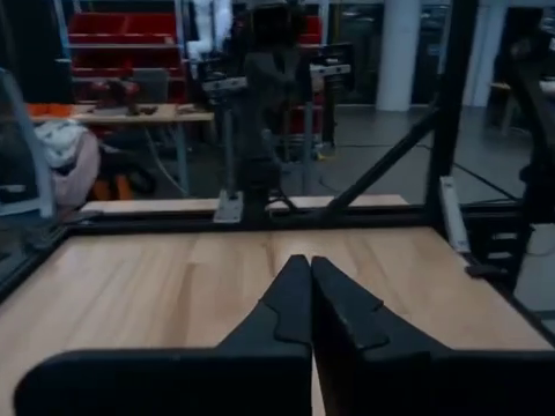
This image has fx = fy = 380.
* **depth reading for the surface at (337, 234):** 0.76 metres
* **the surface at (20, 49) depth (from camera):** 3.77 metres
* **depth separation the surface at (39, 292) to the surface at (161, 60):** 3.30 metres
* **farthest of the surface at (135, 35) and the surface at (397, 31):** the surface at (397, 31)
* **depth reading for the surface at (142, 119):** 2.83 metres
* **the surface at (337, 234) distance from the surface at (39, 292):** 0.52 metres
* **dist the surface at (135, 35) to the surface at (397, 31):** 3.37 metres
